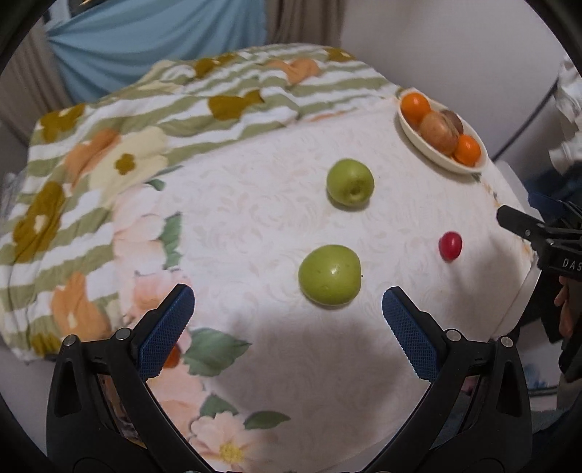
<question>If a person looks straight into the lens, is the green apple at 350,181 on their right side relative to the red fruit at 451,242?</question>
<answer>Yes.</answer>
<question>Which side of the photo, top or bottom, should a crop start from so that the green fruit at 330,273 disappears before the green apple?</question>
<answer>Bottom.</answer>
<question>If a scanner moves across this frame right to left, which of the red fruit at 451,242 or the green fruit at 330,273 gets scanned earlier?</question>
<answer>The red fruit.</answer>
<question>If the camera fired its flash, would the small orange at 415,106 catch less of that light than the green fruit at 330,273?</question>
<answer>Yes.</answer>
